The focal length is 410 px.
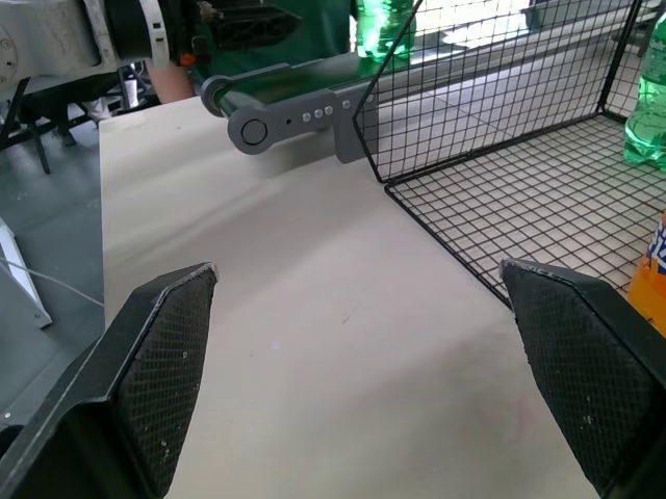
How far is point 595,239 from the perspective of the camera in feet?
0.930

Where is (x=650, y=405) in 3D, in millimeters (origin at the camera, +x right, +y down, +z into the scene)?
(46, 22, 58)

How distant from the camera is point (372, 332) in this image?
0.799ft

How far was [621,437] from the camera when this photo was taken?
0.063 m

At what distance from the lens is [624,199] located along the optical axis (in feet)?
1.026

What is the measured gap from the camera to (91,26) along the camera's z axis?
27.4 centimetres

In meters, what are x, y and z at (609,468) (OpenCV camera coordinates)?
(0.046, 0.035, 0.065)

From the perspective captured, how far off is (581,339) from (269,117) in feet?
1.038

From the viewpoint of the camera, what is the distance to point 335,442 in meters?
0.194

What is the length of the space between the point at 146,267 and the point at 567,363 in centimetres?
29.9

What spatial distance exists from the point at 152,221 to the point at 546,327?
34.3cm

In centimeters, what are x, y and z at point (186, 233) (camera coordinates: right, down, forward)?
(-11.7, -1.3, 34.1)

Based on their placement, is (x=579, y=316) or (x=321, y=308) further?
(x=321, y=308)

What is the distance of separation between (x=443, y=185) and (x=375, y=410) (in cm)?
21.9

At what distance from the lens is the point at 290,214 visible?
0.349 m

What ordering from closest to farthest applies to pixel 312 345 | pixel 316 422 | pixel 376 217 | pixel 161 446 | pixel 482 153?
pixel 161 446, pixel 316 422, pixel 312 345, pixel 376 217, pixel 482 153

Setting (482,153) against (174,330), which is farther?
(482,153)

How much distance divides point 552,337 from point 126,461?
0.257 ft

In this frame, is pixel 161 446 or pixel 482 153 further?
pixel 482 153

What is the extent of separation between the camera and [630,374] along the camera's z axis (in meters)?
0.061

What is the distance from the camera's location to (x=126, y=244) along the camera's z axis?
336 millimetres

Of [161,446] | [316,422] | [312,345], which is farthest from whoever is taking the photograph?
[312,345]
